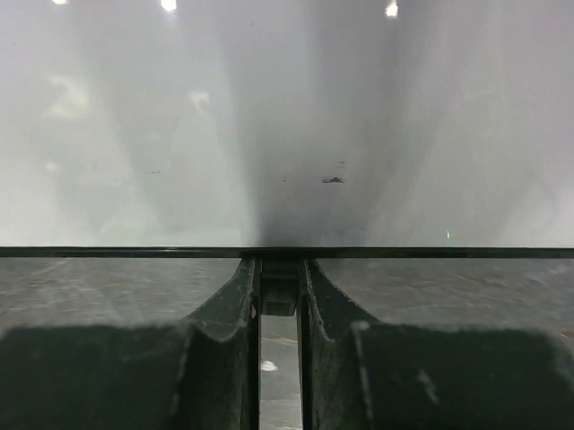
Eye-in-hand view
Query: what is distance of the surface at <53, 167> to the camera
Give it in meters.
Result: From the lens, the surface at <53, 167> is about 0.142 m away.
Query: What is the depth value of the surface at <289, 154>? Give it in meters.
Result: The surface at <289, 154> appears at a camera distance of 0.138 m.
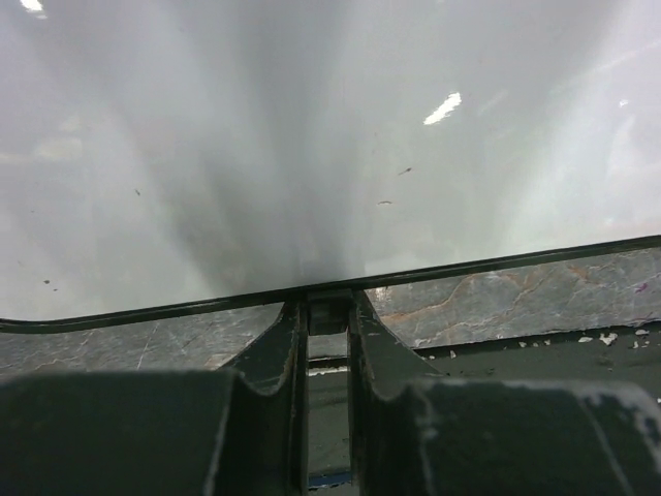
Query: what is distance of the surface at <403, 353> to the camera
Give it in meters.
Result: From the lens, the surface at <403, 353> is about 0.089 m away.
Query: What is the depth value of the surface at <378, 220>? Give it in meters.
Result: The surface at <378, 220> appears at a camera distance of 0.148 m.
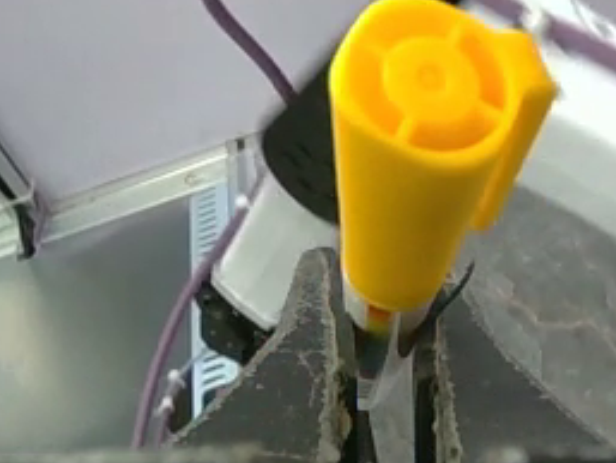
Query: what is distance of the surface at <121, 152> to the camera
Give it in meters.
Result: From the lens, the surface at <121, 152> is about 0.956 m away.
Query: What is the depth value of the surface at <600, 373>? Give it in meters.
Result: The surface at <600, 373> appears at a camera distance of 0.628 m.
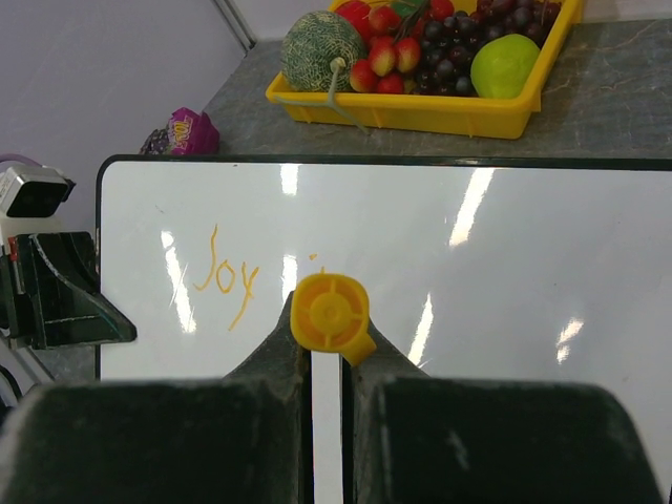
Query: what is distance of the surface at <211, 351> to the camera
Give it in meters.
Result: From the lens, the surface at <211, 351> is about 0.312 m away.
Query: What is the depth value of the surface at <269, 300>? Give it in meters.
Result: The surface at <269, 300> appears at a camera distance of 0.289 m.
